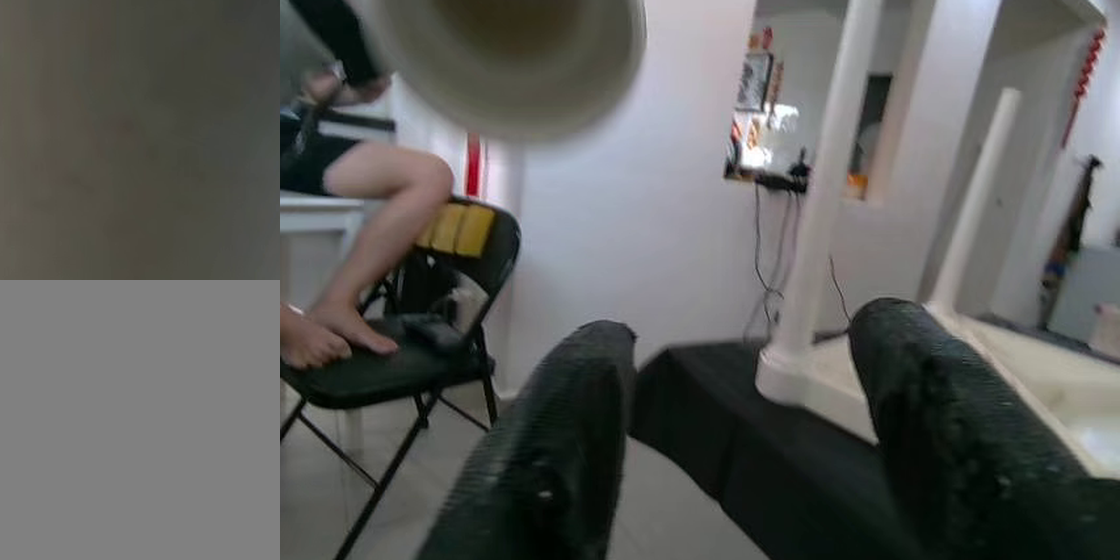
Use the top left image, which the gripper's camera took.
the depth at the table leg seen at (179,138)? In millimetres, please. Approx. 71 mm
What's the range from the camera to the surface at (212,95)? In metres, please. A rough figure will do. Approx. 0.07 m
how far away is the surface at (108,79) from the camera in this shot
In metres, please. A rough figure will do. Approx. 0.07 m
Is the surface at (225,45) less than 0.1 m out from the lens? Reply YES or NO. YES
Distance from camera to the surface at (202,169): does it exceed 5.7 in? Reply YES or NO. NO
